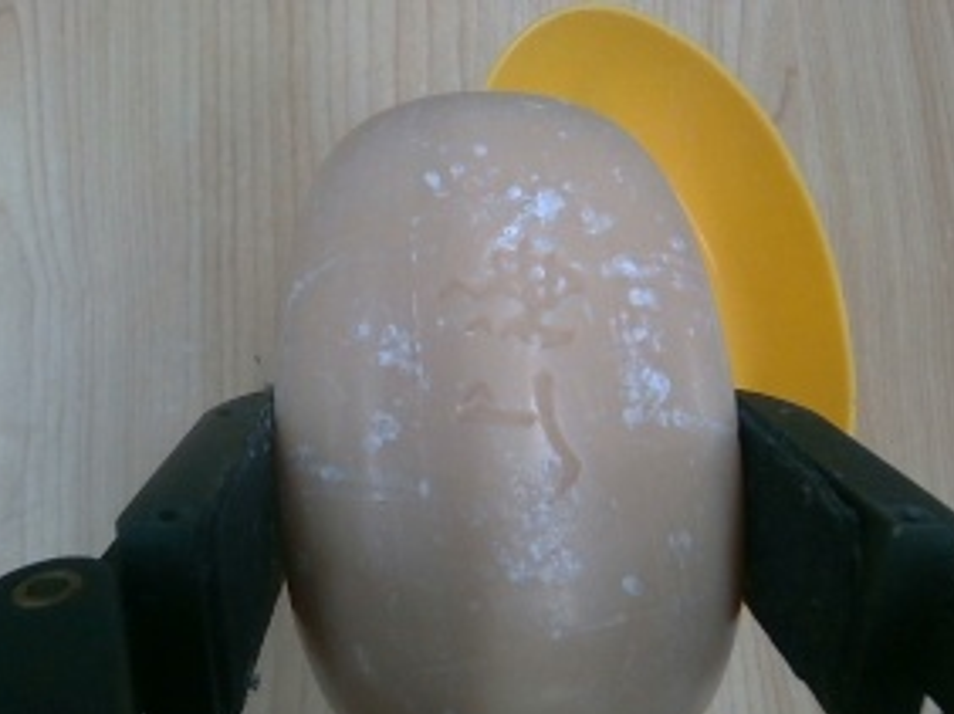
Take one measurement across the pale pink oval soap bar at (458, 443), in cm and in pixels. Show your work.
True size ≈ 5.0 cm
Opposite edges: (279, 443), (735, 443)
Size in pixels = 735 - 279 = 456 px
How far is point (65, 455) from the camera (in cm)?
19.1
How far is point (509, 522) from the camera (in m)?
0.071
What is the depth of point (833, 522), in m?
0.070
